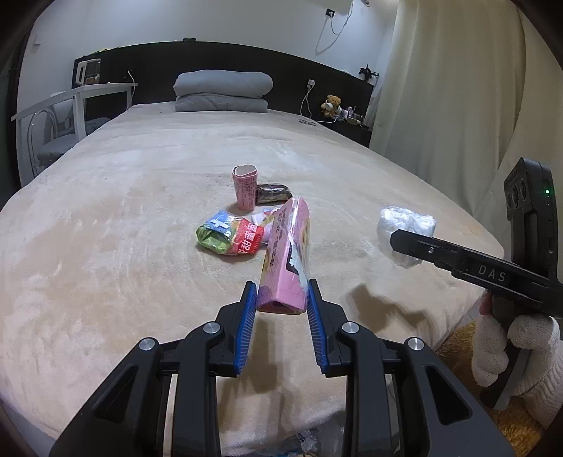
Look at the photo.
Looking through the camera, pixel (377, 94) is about 1874mm away.
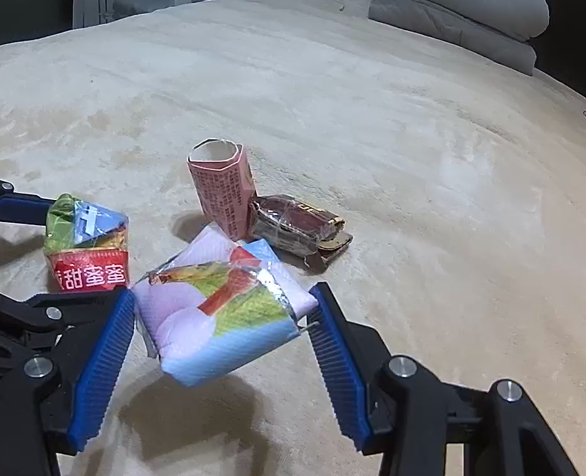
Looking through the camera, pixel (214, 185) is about 218mm away.
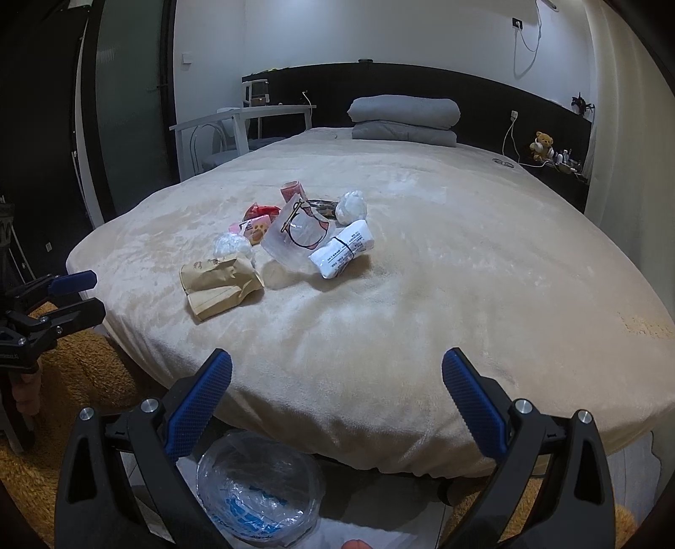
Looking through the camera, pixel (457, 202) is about 492mm away.
